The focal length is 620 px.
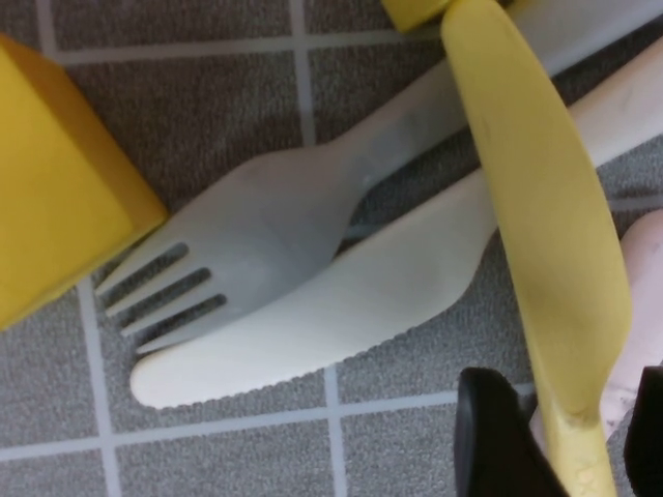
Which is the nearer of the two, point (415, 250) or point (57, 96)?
point (57, 96)

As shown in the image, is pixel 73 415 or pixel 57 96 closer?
pixel 57 96

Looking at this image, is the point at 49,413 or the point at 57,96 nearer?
the point at 57,96

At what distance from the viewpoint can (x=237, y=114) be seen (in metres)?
0.137

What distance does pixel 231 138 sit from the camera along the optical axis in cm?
13.8

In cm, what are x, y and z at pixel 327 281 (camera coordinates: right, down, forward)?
(0.0, 0.5, 14.1)

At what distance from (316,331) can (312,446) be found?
0.029m

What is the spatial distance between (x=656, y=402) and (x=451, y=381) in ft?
0.170

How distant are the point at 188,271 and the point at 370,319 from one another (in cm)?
4.2

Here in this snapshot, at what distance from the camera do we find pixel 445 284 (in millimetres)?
144

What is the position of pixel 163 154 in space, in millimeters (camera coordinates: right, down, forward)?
(-36, -22, 137)

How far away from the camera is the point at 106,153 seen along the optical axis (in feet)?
0.395

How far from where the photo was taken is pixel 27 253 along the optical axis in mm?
103

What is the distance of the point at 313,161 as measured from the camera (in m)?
0.136

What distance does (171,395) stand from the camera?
0.466 ft

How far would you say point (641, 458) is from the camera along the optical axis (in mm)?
112

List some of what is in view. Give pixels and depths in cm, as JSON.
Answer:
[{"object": "yellow knife", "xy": [540, 217], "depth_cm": 12.2}, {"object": "cream-white knife", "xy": [342, 299], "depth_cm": 14.2}, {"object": "yellow cube", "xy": [51, 175], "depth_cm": 10.2}, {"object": "grey fork", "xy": [259, 222], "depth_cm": 13.5}]

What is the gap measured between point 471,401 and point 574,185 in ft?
0.162
